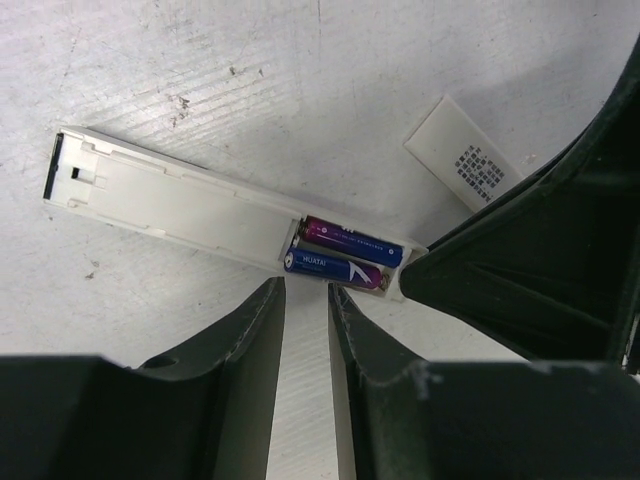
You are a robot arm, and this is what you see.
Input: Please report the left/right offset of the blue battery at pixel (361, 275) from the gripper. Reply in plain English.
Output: Should be 23mm right.
